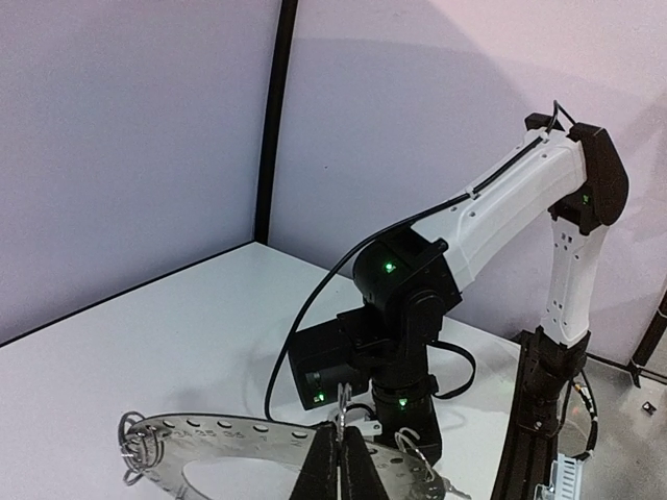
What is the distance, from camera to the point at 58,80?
40.7 centimetres

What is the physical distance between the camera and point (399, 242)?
0.285 meters

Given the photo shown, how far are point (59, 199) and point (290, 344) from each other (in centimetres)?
48.9

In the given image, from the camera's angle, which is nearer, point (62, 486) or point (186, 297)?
point (62, 486)

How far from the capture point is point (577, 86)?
0.509 metres

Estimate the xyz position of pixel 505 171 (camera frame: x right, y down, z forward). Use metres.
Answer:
(0.161, -0.072, 0.288)

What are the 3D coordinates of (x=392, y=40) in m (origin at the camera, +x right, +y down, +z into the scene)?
(0.142, -0.452, 0.666)

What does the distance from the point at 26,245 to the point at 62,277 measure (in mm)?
98

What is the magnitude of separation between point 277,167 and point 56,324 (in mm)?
644

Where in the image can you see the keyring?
(224, 446)

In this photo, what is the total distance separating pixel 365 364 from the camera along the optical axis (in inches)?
10.92

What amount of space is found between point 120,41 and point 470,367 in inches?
32.70

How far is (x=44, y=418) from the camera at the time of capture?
0.327 meters

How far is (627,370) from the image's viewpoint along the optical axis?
0.564 m

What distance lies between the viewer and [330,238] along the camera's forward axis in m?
0.888

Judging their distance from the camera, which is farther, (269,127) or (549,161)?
(269,127)

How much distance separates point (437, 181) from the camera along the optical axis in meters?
0.714

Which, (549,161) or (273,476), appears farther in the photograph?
(273,476)
